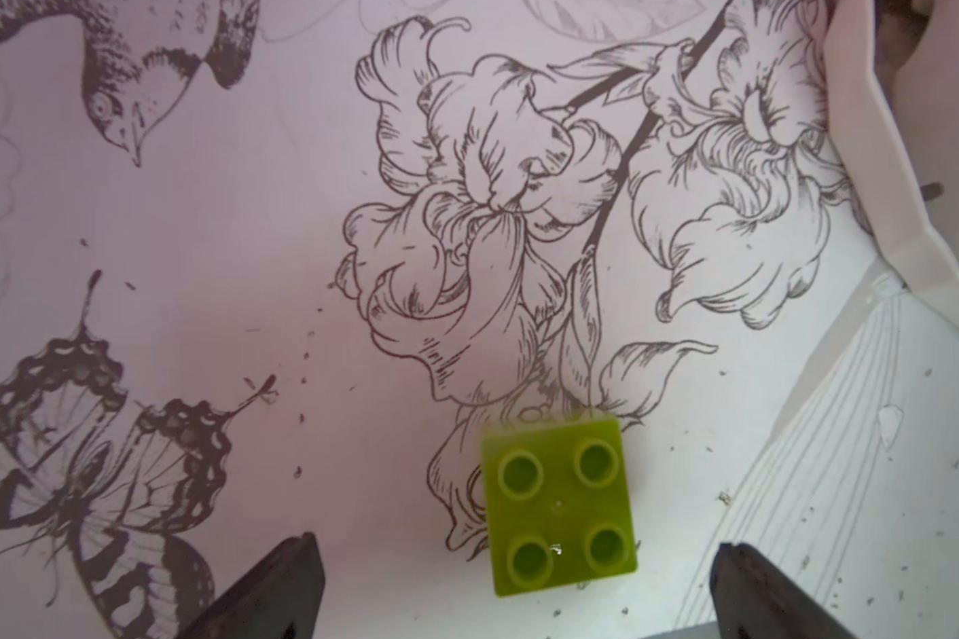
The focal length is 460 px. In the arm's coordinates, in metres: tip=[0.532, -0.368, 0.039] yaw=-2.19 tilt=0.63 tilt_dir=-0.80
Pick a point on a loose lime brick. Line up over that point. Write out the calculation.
Loose lime brick: at (559, 504)
Going straight down, the gripper lands at: (521, 567)
Error right in the image: about 0.008 m
Error up in the image: about 0.012 m
Image right, in the arm's axes = (cos(yaw), sin(yaw)) = (cos(-2.19), sin(-2.19)) = (-0.580, -0.814)
Image up, in the arm's axes = (-sin(yaw), cos(yaw)) = (0.814, -0.580)
Move = error right * image right + error up * image up = 0.008 * (-0.580, -0.814) + 0.012 * (0.814, -0.580) = (0.005, -0.013) m
New position = tip + move = (0.532, -0.368) + (0.005, -0.013) = (0.537, -0.381) m
Distance to move = sqrt(0.005^2 + (-0.013)^2) = 0.014 m
Lined up before the move (within 0.02 m)? 0.014 < 0.02, so yes
